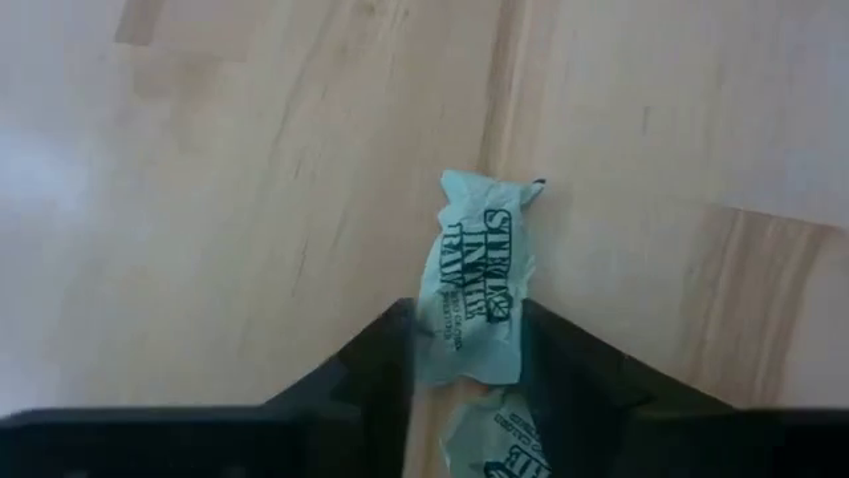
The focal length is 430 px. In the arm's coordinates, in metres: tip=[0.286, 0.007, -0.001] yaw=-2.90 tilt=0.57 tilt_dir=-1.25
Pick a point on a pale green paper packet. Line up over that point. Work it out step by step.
Pale green paper packet: pixel (479, 267)
Where the gripper would land: (467, 317)
Gap right in the image ≈ 0.002 m
Gap up in the image ≈ 0.010 m
Image right, in the arm's axes = (cos(yaw), sin(yaw)) = (cos(-2.90), sin(-2.90)) = (-0.971, -0.239)
Image up, in the arm's axes = (-sin(yaw), cos(yaw)) = (0.239, -0.971)
Move = gap right × image right + gap up × image up = 0.002 × (-0.971, -0.239) + 0.010 × (0.239, -0.971) = (0.000, -0.010) m
Target = tip + move = (0.286, 0.007) + (0.000, -0.010) = (0.286, -0.003) m
Length of the move = √(0.000² + (-0.010)²) = 0.010 m
Lined up before moving (within 0.02 m)? 0.010 < 0.02, so yes
